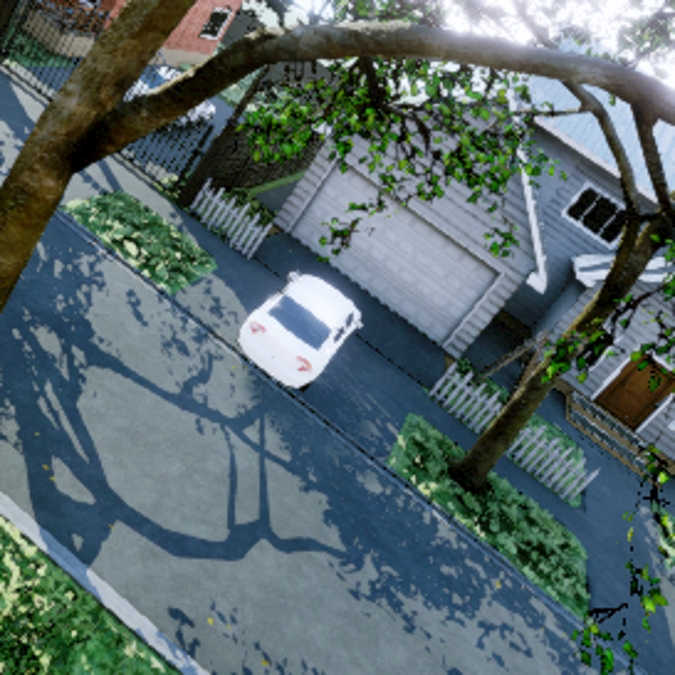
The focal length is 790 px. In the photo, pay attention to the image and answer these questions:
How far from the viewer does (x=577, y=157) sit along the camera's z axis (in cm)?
2641

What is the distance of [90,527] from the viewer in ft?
32.0

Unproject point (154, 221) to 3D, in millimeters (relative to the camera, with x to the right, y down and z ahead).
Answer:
(-4301, -2745, 17939)

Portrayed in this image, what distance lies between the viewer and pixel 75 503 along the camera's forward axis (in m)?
9.90

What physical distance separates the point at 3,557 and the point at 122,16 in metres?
6.11

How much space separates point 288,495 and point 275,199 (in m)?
13.6

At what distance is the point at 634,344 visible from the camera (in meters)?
24.8

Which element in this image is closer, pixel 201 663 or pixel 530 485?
pixel 201 663

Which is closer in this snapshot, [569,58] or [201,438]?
[569,58]

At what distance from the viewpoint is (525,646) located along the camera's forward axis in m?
13.8

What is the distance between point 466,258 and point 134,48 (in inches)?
618

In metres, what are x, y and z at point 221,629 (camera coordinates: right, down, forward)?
(-1.45, 3.48, 9.87)

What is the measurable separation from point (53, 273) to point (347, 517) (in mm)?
6626

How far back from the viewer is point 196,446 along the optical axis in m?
12.4

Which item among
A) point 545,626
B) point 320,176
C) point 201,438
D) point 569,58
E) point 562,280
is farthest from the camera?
point 562,280

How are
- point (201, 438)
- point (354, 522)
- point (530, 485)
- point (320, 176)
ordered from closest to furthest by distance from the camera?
point (201, 438)
point (354, 522)
point (530, 485)
point (320, 176)

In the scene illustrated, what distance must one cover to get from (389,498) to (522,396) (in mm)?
3421

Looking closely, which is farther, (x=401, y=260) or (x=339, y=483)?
(x=401, y=260)

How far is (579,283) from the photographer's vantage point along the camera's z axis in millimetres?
26164

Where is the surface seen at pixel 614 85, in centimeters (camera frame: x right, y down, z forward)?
(176, -164, 515)

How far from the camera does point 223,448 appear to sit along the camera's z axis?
12.8m

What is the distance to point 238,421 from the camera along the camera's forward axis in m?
13.7

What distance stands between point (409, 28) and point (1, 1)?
17932mm
